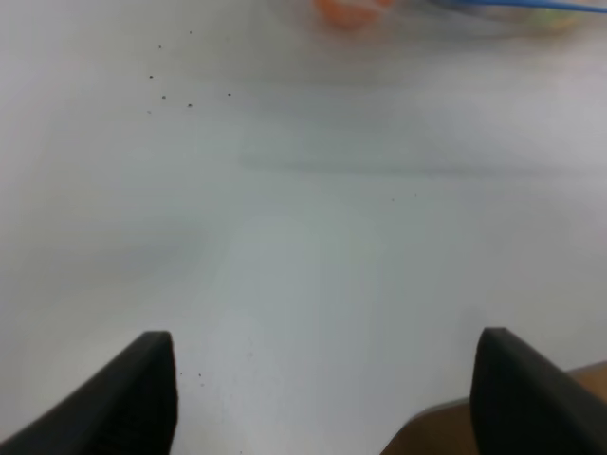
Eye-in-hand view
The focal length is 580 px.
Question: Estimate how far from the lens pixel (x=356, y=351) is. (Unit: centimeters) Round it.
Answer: 38 centimeters.

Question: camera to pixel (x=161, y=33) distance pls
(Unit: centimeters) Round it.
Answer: 46 centimeters.

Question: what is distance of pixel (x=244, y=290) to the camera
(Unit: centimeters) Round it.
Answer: 40 centimeters.

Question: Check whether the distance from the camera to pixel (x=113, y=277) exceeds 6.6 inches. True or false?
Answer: True.

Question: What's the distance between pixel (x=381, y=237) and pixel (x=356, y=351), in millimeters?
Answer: 85 millimeters.

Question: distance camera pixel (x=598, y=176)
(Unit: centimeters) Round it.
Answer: 43 centimeters.

